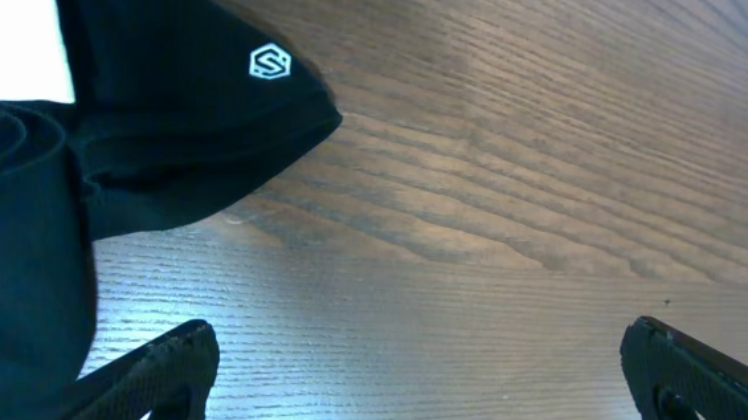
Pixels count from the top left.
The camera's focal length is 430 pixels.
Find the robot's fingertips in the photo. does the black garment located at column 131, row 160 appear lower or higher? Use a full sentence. The black garment located at column 131, row 160 is higher in the photo.
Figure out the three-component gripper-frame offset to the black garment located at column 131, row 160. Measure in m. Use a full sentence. The move is 0.110 metres to the left, 0.010 metres up and 0.080 metres forward.
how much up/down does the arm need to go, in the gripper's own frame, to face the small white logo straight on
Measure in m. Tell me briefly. Approximately 0.041 metres up.
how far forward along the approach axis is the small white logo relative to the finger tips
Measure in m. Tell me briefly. Approximately 0.125 metres.
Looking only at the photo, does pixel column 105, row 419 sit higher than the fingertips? No.
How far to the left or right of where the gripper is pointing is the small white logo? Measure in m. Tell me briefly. Close to 0.067 metres to the left.
